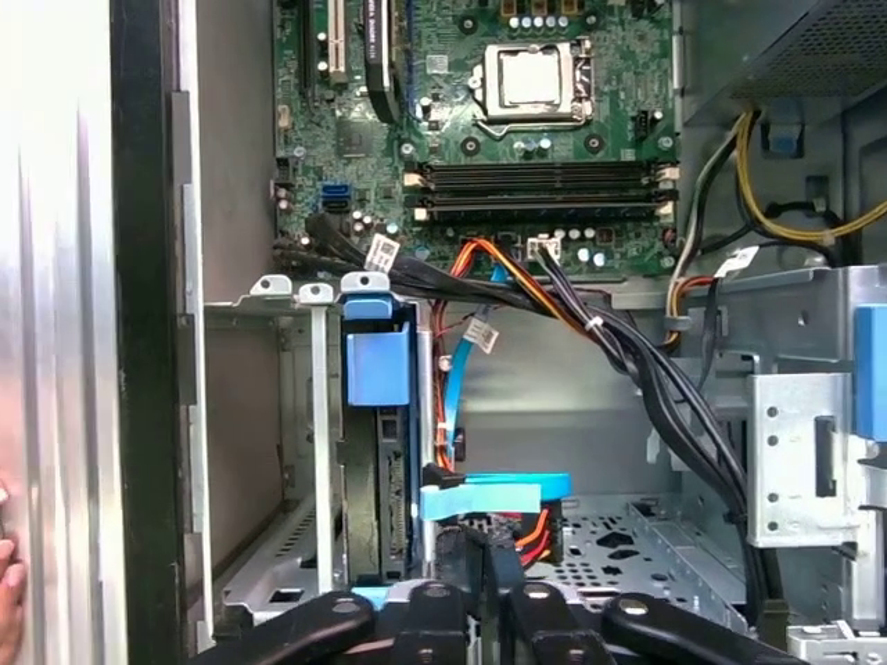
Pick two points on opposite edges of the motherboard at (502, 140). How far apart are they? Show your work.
Actual size ~ 24.4 cm
Edges: (276, 140), (677, 140)
Size in the image = 677 - 276 = 401 px
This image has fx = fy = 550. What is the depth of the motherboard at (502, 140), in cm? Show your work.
Depth = focal length * actual size / size in the image = 550 * 24.4 / 401 = 33.5 cm
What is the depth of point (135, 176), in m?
0.180
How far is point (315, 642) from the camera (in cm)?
9.5
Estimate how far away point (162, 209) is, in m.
0.180
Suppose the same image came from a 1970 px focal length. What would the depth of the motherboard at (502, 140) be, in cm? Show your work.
Depth = focal length * actual size / size in the image = 1970 * 24.4 / 401 = 119.9 cm
